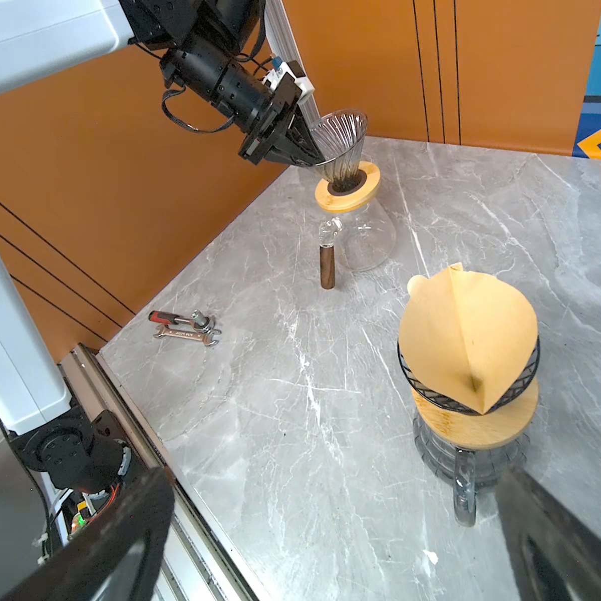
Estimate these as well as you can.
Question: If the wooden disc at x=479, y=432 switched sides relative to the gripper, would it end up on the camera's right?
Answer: no

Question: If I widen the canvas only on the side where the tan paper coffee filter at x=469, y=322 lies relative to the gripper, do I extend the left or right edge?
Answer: right

